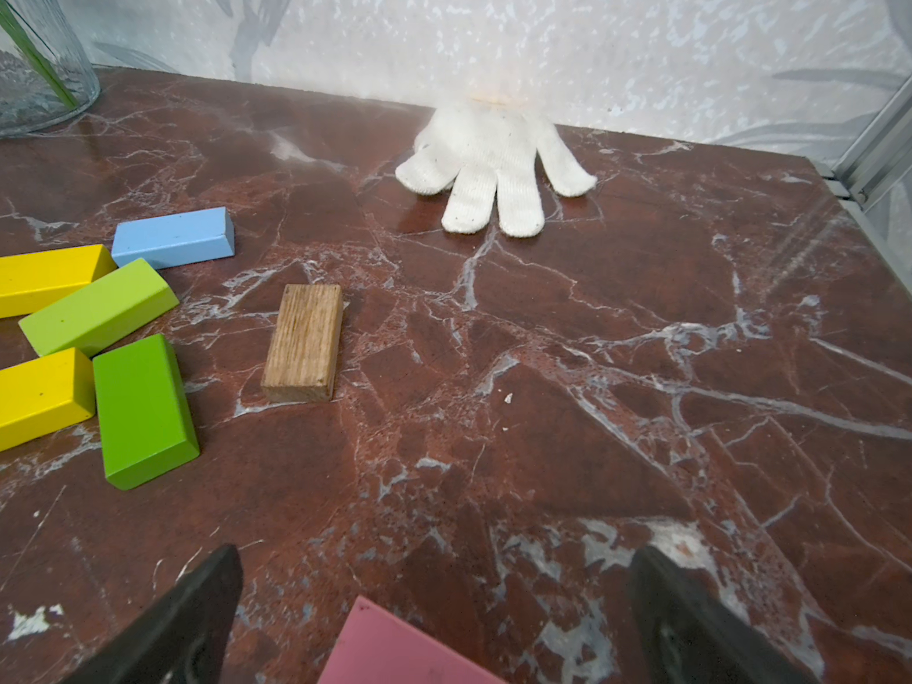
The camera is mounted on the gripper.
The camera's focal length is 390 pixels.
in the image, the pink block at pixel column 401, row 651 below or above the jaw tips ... below
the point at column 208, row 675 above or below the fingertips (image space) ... below
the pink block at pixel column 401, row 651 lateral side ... left
